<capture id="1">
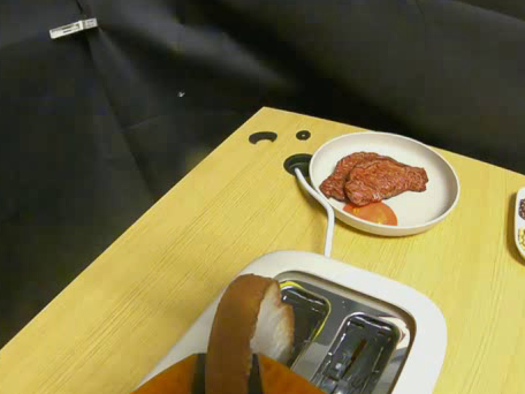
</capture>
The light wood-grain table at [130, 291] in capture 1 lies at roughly 37 centimeters from the camera.
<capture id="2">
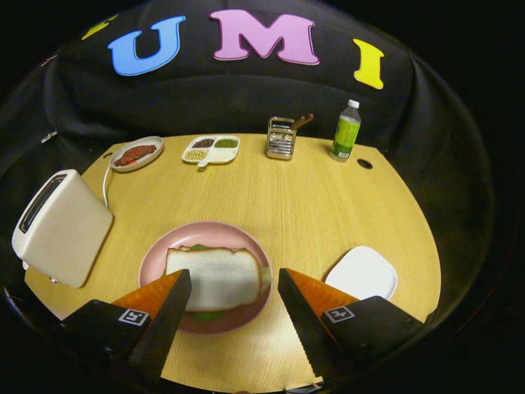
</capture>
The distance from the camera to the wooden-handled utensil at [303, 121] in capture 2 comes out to 37 centimeters.
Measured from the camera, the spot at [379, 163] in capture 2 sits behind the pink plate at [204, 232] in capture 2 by 27 centimeters.
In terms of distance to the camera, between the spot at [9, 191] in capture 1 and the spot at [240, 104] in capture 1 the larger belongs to the spot at [240, 104] in capture 1.
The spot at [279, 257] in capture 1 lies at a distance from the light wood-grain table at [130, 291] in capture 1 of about 24 centimeters.
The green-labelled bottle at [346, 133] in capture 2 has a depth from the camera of 44 centimeters.
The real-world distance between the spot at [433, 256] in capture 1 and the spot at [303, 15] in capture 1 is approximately 46 centimeters.
